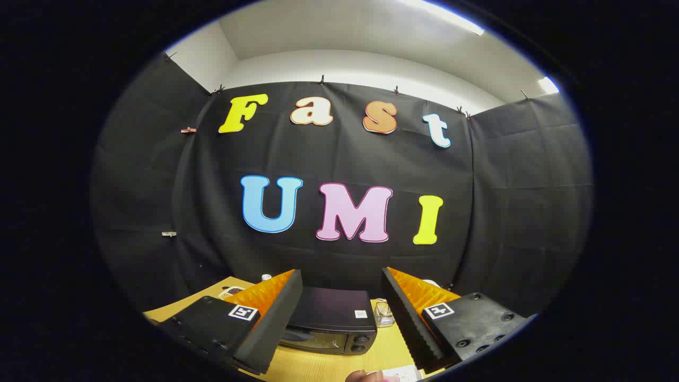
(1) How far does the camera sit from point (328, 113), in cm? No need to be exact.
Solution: About 88 cm.
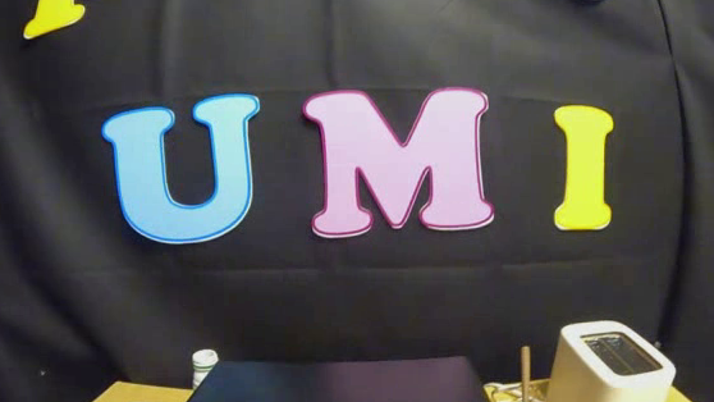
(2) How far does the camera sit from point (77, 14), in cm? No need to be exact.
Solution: About 74 cm.
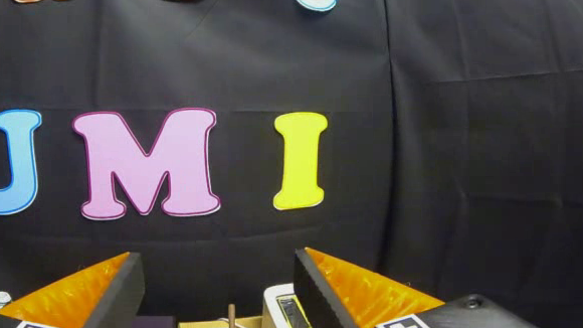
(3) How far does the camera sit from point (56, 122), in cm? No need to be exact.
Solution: About 67 cm.
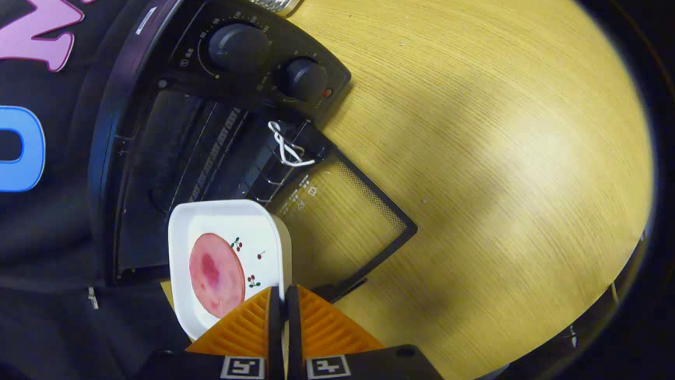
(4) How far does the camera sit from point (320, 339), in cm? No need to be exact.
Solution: About 9 cm.
